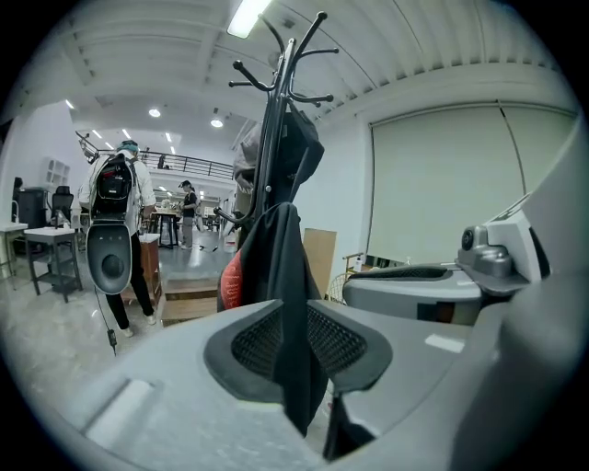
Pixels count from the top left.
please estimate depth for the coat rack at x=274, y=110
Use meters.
0.259 m
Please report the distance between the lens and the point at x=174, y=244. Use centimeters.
257.9 cm
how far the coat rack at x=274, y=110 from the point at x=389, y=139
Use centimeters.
197.3 cm
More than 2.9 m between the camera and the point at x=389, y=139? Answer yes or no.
no
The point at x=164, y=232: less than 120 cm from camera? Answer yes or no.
no
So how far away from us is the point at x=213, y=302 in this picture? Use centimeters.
134.8 cm
